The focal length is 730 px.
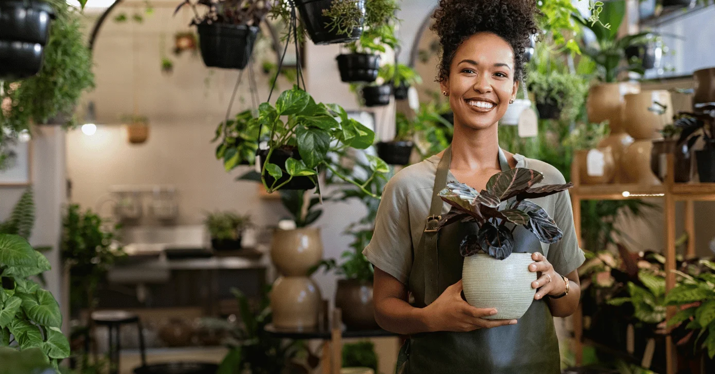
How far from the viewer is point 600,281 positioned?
294cm

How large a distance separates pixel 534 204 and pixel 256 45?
20.3ft

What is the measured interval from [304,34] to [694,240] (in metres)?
2.35

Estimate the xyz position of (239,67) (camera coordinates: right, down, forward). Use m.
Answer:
(-0.42, -0.43, 2.61)

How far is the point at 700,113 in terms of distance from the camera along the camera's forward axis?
2.23 m

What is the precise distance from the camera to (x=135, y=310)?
23.8ft

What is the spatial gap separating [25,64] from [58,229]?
353 cm

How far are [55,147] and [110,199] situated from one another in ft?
13.1

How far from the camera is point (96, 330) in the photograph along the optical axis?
654 cm

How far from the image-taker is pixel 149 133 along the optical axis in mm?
8543

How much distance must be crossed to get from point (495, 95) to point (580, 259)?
39cm

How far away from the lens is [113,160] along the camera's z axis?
8.56 metres

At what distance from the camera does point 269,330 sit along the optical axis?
320cm

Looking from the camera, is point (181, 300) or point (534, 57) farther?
point (181, 300)

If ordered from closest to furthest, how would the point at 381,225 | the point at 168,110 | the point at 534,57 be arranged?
the point at 381,225 → the point at 534,57 → the point at 168,110

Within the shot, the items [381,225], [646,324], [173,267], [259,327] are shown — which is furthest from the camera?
[173,267]

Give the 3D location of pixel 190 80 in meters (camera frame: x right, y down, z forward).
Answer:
(-1.95, -1.24, 8.54)

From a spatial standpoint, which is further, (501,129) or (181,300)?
(181,300)

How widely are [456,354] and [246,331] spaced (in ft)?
9.30

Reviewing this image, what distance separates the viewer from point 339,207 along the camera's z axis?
4.20m

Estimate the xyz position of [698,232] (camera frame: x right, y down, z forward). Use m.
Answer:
(1.66, 0.22, 3.55)

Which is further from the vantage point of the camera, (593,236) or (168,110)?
(168,110)

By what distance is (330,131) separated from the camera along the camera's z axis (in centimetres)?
201
